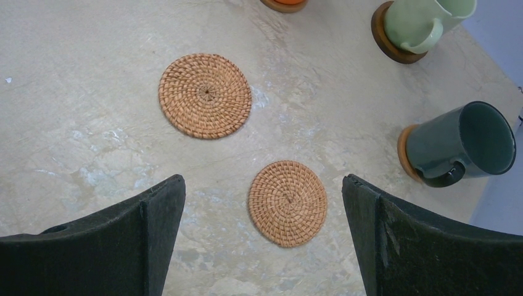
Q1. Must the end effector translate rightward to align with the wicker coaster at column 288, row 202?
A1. yep

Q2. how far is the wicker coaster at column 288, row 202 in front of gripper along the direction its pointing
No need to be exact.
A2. 7cm

